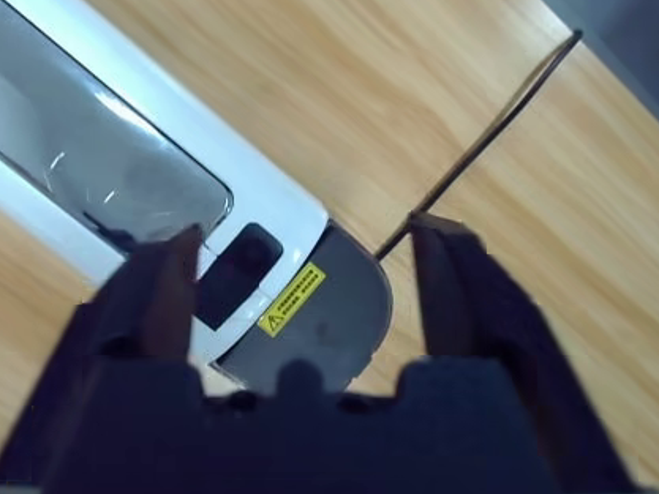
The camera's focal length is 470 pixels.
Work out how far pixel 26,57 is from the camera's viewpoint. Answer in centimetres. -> The depth is 17.8 cm.
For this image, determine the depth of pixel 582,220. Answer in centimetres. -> Roughly 47.7 cm from the viewpoint.
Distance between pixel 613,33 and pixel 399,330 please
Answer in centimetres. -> Estimated: 130.6 cm.
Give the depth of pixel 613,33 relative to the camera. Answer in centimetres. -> Somewhere near 132.5 cm.
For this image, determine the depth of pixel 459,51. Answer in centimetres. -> The depth is 44.6 cm.
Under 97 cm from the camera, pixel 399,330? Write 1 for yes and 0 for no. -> 1
